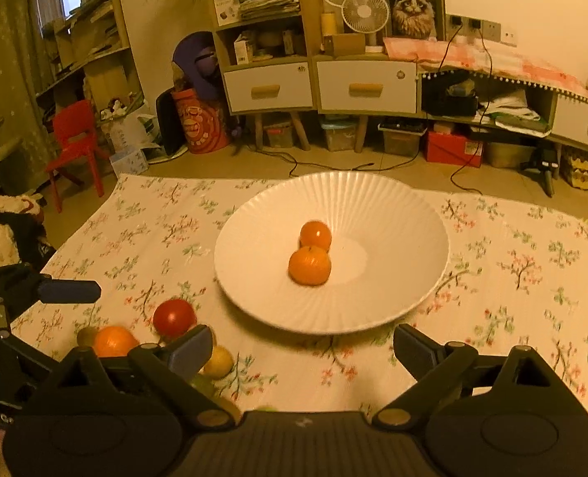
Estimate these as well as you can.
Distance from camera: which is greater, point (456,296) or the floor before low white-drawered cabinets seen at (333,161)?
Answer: The floor before low white-drawered cabinets seen at (333,161)
